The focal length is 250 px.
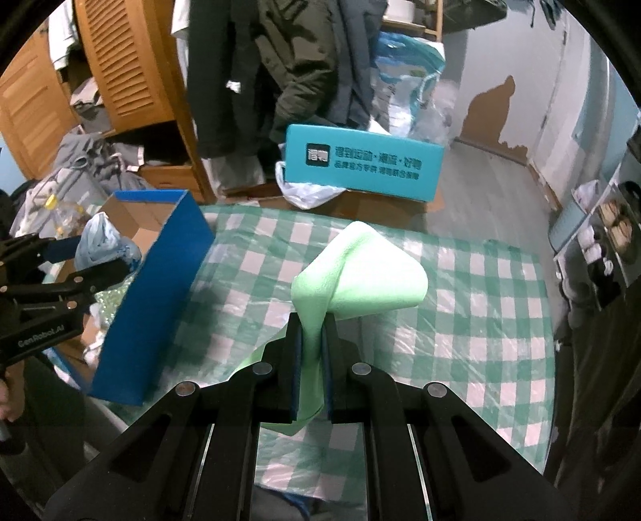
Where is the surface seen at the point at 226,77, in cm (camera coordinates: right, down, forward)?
(-20.6, -44.6, 46.1)

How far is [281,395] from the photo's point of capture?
0.067 m

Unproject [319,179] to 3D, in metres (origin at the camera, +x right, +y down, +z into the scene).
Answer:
(0.021, -0.176, 0.529)

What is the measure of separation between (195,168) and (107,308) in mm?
692

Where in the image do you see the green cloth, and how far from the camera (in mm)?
(361, 273), 131 mm

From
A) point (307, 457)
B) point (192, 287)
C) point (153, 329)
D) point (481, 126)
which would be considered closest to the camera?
point (307, 457)

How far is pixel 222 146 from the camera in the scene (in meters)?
0.578

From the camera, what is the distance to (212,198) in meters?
0.957

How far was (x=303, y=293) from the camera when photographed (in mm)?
123

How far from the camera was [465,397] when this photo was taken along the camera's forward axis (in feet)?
0.801

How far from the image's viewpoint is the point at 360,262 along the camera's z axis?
0.434ft

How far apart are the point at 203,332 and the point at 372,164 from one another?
0.446 meters

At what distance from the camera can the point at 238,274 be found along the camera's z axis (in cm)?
35.6

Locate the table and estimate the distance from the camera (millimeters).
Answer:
(481, 321), 300 millimeters

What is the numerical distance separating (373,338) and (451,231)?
75.3 centimetres

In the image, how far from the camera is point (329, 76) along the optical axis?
0.384 meters

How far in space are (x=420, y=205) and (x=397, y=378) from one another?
1.417 feet

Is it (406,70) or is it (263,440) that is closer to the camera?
(263,440)

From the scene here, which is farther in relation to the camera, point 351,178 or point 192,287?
point 351,178
